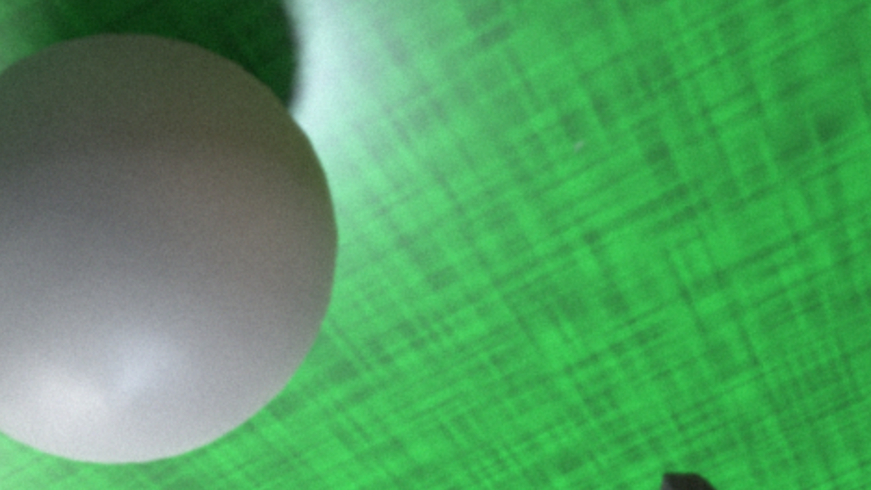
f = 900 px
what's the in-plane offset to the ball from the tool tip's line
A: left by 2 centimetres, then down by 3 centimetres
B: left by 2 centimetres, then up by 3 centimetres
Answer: B
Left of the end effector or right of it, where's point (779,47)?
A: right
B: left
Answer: A
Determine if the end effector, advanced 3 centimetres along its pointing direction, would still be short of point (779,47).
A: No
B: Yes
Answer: B
